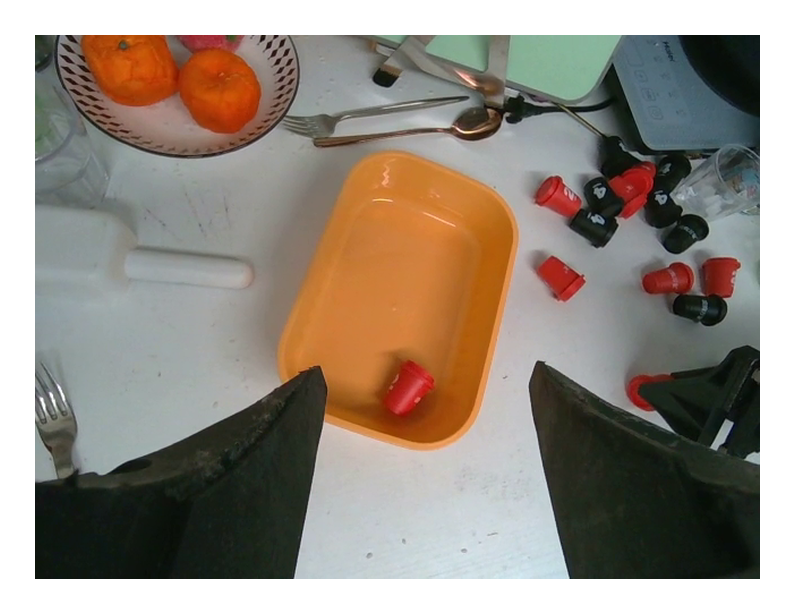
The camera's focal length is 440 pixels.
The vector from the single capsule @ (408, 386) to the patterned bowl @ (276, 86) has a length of 323 millimetres.
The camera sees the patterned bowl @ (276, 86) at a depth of 441 millimetres.
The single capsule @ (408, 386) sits 375 millimetres from the camera.
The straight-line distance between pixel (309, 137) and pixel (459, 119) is 171 millimetres.
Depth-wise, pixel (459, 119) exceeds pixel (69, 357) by 148 millimetres.
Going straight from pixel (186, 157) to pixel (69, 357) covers 191 millimetres.
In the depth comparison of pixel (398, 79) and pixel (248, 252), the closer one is pixel (248, 252).
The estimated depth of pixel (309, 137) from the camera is 453 millimetres.
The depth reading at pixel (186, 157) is 384 millimetres.
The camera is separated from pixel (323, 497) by 367 millimetres.
